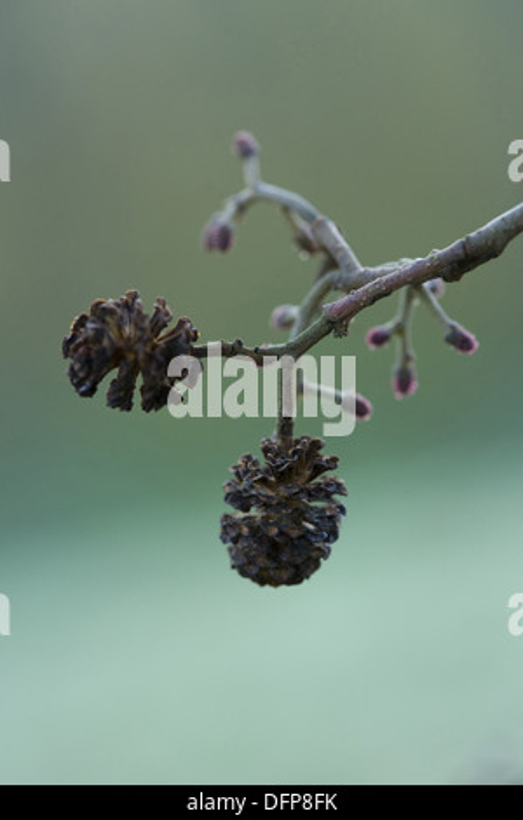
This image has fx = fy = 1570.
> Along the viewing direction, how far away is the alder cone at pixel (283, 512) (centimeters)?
~17.8 centimeters
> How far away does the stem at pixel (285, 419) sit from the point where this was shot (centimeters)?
~17.6 centimeters
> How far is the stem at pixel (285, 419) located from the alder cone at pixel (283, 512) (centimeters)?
~1.1 centimeters
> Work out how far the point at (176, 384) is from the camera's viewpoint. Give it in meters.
~0.163 meters
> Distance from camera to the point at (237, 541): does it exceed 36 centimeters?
No
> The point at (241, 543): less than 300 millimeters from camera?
Yes
